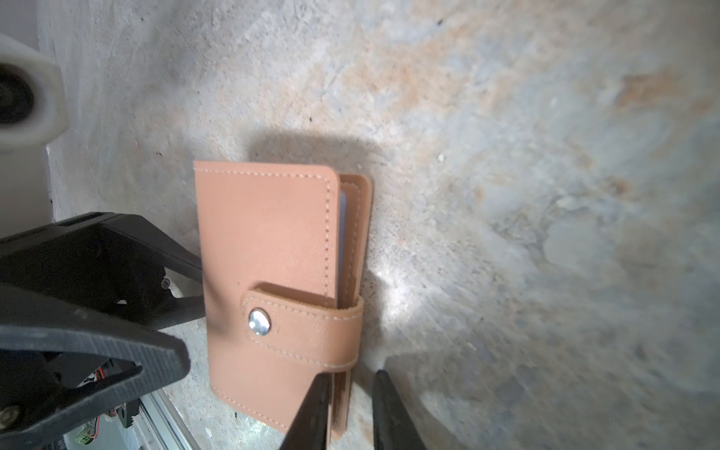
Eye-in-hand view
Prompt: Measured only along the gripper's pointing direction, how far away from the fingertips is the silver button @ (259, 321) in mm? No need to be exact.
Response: 8 mm

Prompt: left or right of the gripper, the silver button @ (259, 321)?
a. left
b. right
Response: a. left

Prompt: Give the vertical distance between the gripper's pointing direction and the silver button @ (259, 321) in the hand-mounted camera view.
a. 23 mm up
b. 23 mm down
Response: a. 23 mm up

